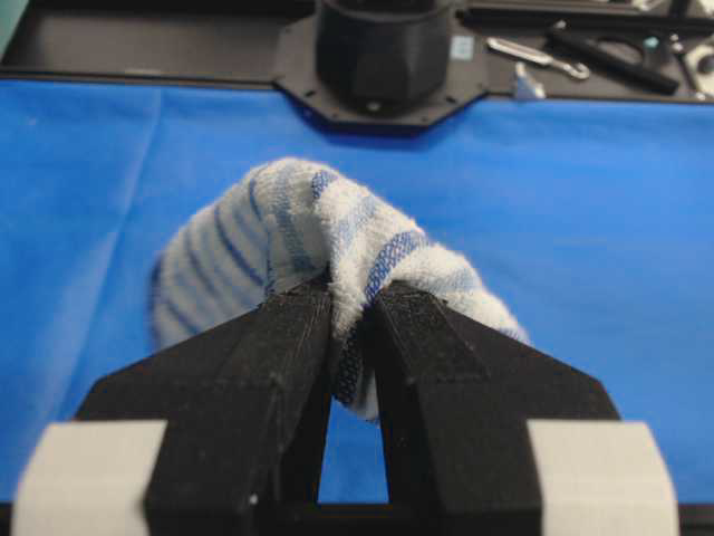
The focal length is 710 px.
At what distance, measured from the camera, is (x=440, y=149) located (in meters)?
0.630

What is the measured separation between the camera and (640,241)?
55.9 cm

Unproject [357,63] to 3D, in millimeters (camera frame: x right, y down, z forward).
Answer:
(12, -179, 635)

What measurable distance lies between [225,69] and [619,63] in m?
0.407

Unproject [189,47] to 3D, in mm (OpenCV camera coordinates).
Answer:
(-164, -227, 747)

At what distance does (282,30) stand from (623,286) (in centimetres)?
43.4

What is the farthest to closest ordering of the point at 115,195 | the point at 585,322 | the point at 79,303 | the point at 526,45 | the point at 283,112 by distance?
the point at 526,45 > the point at 283,112 > the point at 115,195 > the point at 79,303 > the point at 585,322

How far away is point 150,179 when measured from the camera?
23.52 inches

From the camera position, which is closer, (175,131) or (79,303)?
(79,303)

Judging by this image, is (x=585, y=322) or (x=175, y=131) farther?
(x=175, y=131)

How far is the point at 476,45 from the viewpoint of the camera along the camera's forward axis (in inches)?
28.68

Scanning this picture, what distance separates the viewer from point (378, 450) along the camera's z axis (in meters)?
0.429

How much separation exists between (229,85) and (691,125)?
0.436 meters

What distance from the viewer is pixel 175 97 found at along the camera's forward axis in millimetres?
668

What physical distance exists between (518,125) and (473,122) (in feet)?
0.134

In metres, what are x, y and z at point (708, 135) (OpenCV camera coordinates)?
(0.335, -0.117, 0.649)

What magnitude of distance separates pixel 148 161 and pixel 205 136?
0.185ft

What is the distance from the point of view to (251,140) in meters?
0.633

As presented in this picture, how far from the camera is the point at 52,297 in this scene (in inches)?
20.05

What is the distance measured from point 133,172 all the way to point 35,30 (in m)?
0.285

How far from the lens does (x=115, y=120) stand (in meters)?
0.650

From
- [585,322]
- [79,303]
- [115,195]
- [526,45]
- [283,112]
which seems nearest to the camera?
[585,322]

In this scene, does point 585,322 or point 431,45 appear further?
point 431,45
